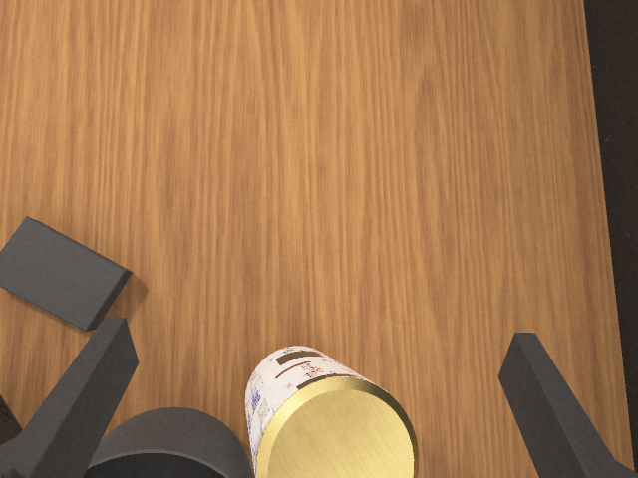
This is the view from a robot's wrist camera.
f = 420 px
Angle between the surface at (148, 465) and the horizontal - 0°
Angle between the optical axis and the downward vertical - 14°
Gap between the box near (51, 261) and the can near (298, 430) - 0.10 m
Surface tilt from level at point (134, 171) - 0°
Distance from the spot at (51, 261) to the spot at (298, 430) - 0.18 m
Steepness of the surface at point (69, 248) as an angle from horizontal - 1°
